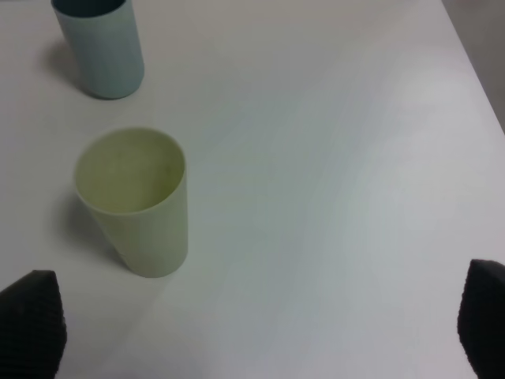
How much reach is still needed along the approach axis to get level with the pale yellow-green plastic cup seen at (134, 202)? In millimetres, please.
256 mm

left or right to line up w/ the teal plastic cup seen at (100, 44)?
Left

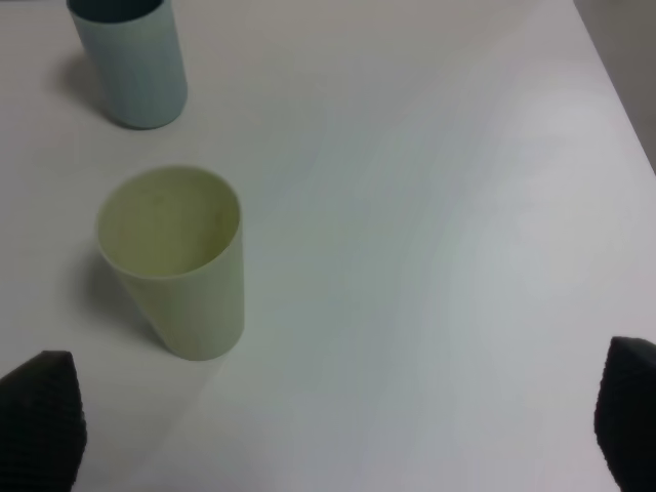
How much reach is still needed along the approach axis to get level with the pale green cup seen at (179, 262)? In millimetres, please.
258 mm

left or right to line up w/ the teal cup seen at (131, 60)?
Left

